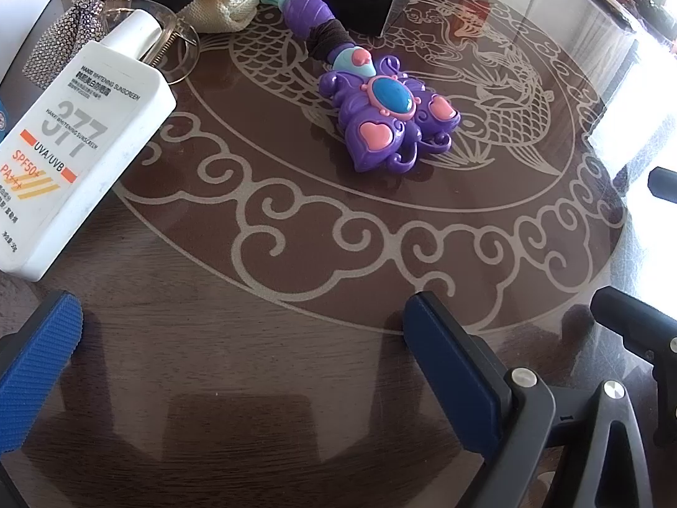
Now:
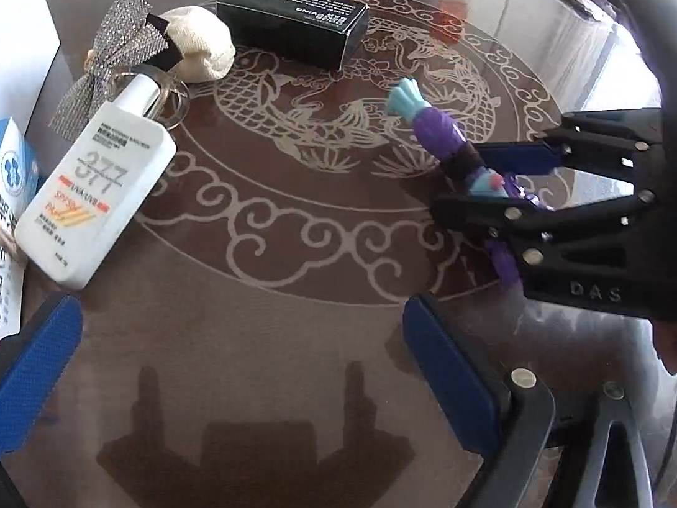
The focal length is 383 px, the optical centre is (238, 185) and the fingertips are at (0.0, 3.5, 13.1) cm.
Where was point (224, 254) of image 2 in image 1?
[229, 251]
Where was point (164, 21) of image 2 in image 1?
out of view
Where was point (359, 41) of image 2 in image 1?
[401, 10]
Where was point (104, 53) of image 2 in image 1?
out of view
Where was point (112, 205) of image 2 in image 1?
[81, 173]
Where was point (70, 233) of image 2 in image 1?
[25, 207]
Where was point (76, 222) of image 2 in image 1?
[35, 192]
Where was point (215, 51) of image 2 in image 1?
out of view
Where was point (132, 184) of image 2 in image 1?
[111, 146]
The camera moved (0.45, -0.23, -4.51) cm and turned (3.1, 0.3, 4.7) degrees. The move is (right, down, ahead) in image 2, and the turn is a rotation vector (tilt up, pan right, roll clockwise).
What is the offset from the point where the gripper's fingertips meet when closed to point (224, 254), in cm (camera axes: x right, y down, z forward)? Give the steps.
In image 1: (229, 251)
Lens distortion: small
Corrected for the turn = (229, 251) rotated by (-3.1, -0.3, -4.7) degrees = (233, 273)
Shift in y = 273 − 254 = 19 px
Pixels from centre = 273 − 185 = 88 px
Depth = (focal length × move down − pixels from centre × move ahead) / shift = (383 × (-0.23) − 88 × (-4.51)) / 19 = (-88.09 − (-396.88)) / 19 = 308.79 / 19 = 16.3 cm
Right of the camera = (x − centre x) × depth / focal length = (224 − 238) × 16.3 / 383 = -0.6 cm
Down from the camera = (y − centre y) × depth / focal length = (254 − 185) × 16.3 / 383 = 2.9 cm
From the fingertips = (right, down, depth) − fingertips = (-0.6, 2.9, 16.3) − (0.0, 3.5, 13.1) = (-0.6, -0.6, 3.2) cm
Would closing now pinch that exact spot? no
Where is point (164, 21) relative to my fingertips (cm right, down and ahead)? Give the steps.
In image 1: out of view, so can't triangulate
Depth ≈ 21.1 cm
Right of the camera ≈ -4.4 cm
Down from the camera ≈ -9.8 cm
From the fingertips = (right, down, depth) − fingertips = (-4.4, -9.8, 21.1) − (0.0, 3.5, 13.1) = (-4.4, -13.3, 8.0) cm
Would closing now pinch that exact spot? no
